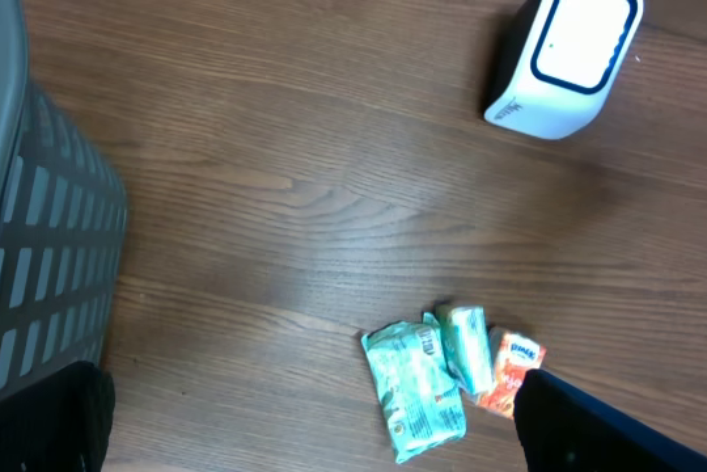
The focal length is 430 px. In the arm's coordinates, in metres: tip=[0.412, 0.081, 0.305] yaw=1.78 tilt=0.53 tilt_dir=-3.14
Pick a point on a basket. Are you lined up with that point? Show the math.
Basket: pixel (8, 249)
Spot straight below the gripper: (270, 291)
Offset right in the image ≈ -0.109 m
Offset up in the image ≈ 0.031 m
Image right, in the arm's axes = (cos(yaw), sin(yaw)) = (cos(1.78), sin(1.78)) = (-0.208, 0.978)
Image up, in the arm's axes = (-sin(yaw), cos(yaw)) = (-0.978, -0.208)
Move = offset right · image right + offset up · image up = -0.109 · (-0.208, 0.978) + 0.031 · (-0.978, -0.208) = (-0.008, -0.113) m
New position = tip + move = (0.412, 0.081) + (-0.008, -0.113) = (0.404, -0.032) m
Length of the move = √((-0.008)² + (-0.113)²) = 0.113 m
Lined up (within 0.02 m)? 0.113 ≥ 0.02, so no
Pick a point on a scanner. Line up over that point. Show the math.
Scanner: pixel (559, 66)
Spot straight below the gripper: (270, 291)
Offset right in the image ≈ 0.246 m
Offset up in the image ≈ 0.199 m
Image right, in the arm's axes = (cos(yaw), sin(yaw)) = (cos(1.78), sin(1.78)) = (-0.208, 0.978)
Image up, in the arm's axes = (-sin(yaw), cos(yaw)) = (-0.978, -0.208)
Move = offset right · image right + offset up · image up = 0.246 · (-0.208, 0.978) + 0.199 · (-0.978, -0.208) = (-0.246, 0.199) m
New position = tip + move = (0.412, 0.081) + (-0.246, 0.199) = (0.166, 0.280) m
Length of the move = √((-0.246)² + 0.199²) = 0.316 m
Lined up before moving (within 0.02 m)? 0.316 ≥ 0.02, so no
